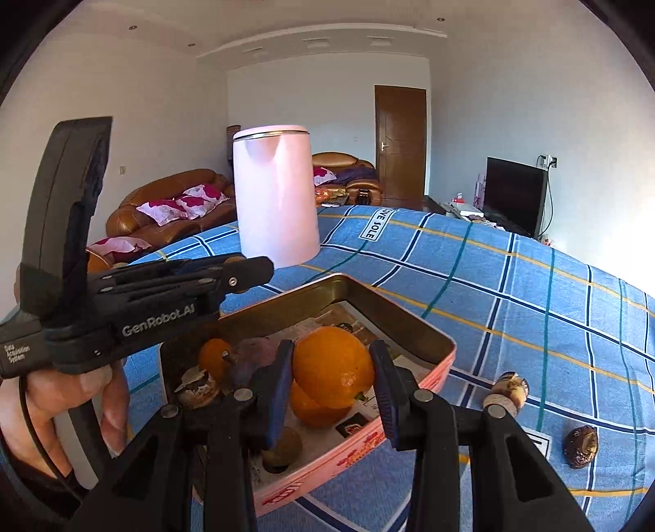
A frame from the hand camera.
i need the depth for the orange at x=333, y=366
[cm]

9.9 cm

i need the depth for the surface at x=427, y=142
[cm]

364.8 cm

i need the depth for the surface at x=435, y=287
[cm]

31.7 cm

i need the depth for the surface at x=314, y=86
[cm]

325.4 cm

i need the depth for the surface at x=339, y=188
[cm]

310.3 cm

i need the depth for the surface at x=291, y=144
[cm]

31.0 cm

